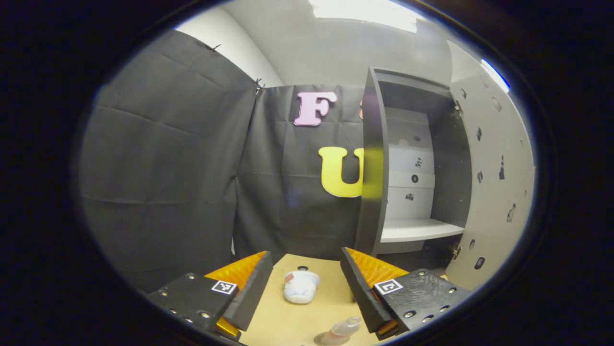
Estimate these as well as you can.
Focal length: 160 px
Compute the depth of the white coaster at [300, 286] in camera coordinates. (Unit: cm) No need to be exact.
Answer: 41 centimeters.
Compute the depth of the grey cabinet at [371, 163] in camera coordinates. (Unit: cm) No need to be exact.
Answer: 51 centimeters.
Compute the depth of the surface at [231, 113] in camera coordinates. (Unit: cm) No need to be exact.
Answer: 87 centimeters.
